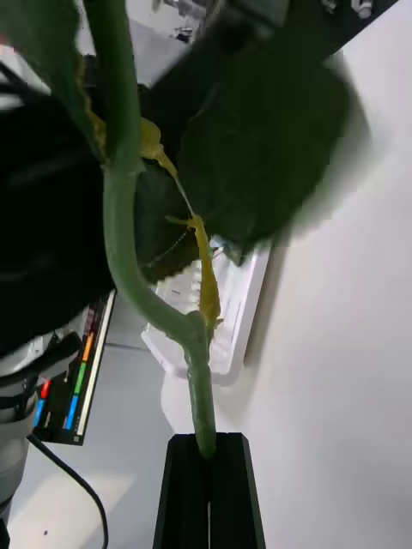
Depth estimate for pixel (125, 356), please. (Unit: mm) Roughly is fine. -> roughly 2198 mm
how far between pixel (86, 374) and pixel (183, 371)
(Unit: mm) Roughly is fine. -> roughly 1454 mm
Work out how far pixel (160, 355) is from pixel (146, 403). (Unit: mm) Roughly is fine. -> roughly 1919 mm
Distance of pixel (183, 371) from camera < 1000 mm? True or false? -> true
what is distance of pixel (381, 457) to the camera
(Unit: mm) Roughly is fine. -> roughly 291 mm
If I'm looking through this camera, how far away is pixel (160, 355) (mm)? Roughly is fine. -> roughly 554 mm
